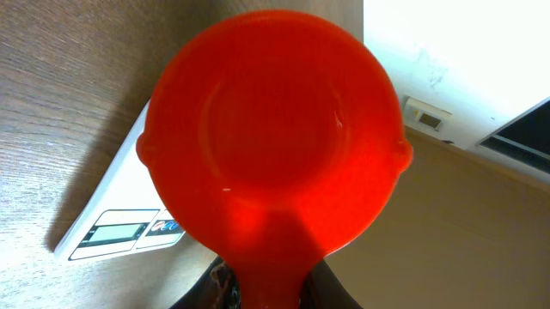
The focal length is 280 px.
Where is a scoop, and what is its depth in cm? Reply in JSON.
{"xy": [274, 136], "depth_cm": 8.9}
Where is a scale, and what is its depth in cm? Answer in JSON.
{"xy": [129, 227], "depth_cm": 26.6}
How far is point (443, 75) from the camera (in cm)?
61.5
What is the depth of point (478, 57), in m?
0.512
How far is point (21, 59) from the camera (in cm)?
15.5
